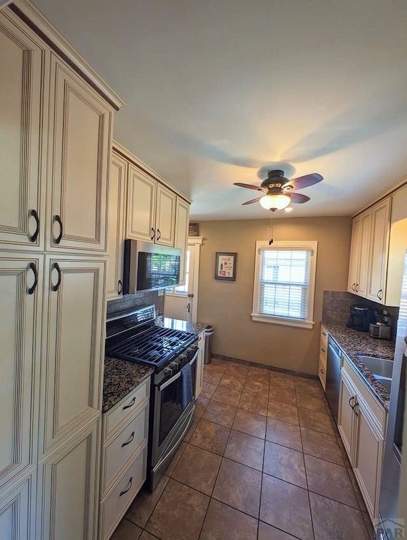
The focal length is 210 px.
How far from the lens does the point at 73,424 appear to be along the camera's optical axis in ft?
3.23

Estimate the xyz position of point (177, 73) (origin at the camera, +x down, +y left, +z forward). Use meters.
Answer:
(-0.83, 0.11, 0.91)

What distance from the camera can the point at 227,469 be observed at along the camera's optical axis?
178cm

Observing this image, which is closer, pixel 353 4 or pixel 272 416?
pixel 353 4

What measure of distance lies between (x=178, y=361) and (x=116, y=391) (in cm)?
58

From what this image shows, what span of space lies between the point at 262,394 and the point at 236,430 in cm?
78

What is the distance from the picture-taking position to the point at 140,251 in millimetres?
1667

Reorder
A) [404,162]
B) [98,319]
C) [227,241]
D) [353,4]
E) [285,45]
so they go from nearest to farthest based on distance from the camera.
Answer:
[353,4], [285,45], [98,319], [404,162], [227,241]

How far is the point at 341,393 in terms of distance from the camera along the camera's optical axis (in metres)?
2.12

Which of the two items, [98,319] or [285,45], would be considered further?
[98,319]

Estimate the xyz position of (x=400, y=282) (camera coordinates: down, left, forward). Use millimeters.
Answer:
(116, -1842, 2002)

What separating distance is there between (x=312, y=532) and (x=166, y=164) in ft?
9.05

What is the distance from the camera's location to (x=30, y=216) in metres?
0.77

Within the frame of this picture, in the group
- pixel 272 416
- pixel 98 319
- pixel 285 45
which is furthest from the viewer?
pixel 272 416

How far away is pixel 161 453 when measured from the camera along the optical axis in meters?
1.65

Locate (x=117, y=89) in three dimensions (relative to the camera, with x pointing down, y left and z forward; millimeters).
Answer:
(-857, 405, 1017)

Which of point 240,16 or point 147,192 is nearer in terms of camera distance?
point 240,16

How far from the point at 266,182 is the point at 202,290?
253 centimetres

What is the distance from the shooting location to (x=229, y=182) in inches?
81.5

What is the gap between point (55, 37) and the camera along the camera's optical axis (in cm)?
78

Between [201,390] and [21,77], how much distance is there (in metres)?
3.16

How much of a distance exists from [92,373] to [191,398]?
127cm

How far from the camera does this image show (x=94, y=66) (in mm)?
906
